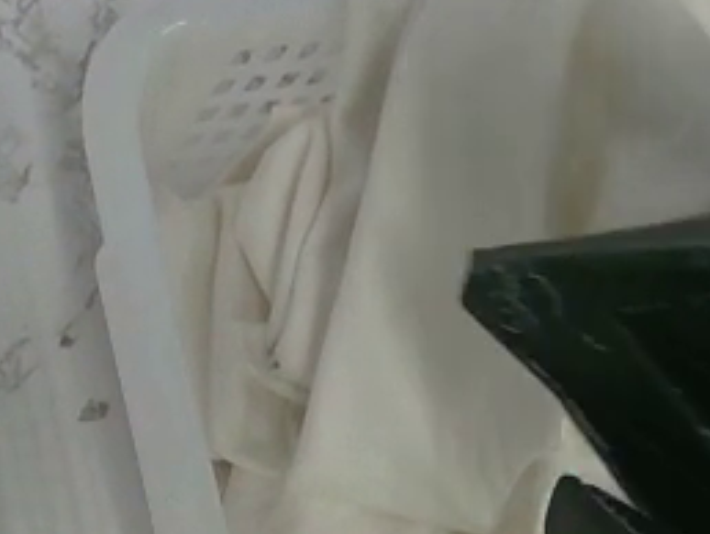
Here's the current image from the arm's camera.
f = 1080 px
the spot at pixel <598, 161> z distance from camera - 0.247 m
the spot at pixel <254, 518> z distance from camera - 0.313 m
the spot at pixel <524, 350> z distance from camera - 0.203 m
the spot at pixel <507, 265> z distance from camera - 0.201 m
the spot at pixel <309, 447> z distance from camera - 0.281 m
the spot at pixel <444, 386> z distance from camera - 0.270 m
